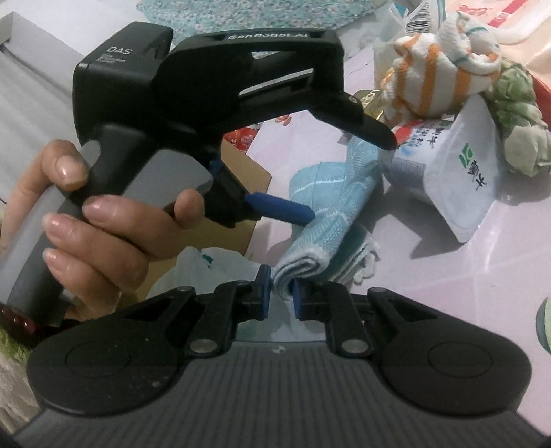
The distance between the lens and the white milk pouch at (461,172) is eleven centimetres.
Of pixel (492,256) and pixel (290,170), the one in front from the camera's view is pixel (492,256).
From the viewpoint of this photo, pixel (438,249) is thirteen centimetres away.
